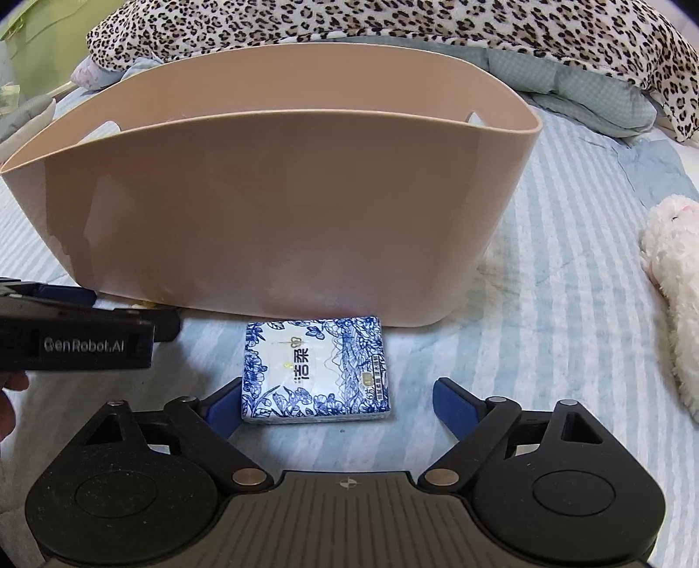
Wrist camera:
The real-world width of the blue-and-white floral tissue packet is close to 2.3 inches.
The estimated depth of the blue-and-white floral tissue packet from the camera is 5.0 inches.
